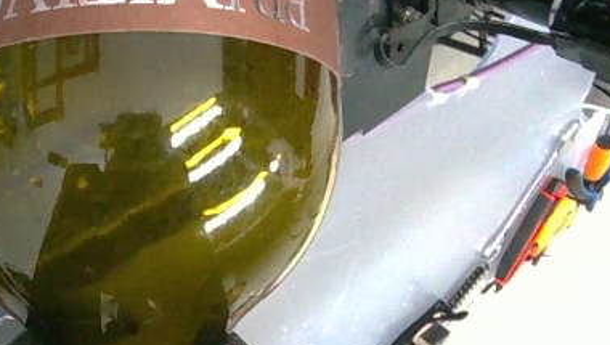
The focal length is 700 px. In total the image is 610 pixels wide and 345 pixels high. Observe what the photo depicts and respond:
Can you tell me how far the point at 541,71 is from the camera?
0.67 m

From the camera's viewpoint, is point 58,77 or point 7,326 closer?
point 58,77

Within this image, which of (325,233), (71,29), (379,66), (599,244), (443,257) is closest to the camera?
(71,29)

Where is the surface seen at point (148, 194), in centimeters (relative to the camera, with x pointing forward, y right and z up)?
(9.4, -2.2, -0.3)

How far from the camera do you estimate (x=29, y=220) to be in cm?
9.2

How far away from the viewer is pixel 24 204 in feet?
0.30

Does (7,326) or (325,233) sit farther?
(325,233)

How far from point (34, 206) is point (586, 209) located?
0.97 metres

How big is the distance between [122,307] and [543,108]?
0.68m

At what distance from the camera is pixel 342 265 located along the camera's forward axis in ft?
1.93

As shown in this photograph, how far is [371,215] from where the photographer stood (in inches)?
22.77

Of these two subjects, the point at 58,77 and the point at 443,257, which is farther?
the point at 443,257

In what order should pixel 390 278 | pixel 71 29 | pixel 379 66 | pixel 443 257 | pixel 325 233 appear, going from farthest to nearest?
pixel 443 257
pixel 390 278
pixel 325 233
pixel 379 66
pixel 71 29

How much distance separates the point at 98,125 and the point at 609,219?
0.99 metres

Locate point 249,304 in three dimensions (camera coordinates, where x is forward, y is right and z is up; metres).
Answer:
(0.117, -0.009, -0.022)

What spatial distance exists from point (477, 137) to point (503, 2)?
18.9 cm

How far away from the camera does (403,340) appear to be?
79.5 centimetres

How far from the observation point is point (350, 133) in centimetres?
48.5

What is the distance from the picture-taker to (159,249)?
0.318ft

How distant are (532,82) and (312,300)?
273 mm

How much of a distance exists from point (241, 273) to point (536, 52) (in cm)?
57.6

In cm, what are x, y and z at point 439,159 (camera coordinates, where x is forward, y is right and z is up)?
(61.5, 10.6, 0.9)

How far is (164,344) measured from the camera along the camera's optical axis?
0.10 m
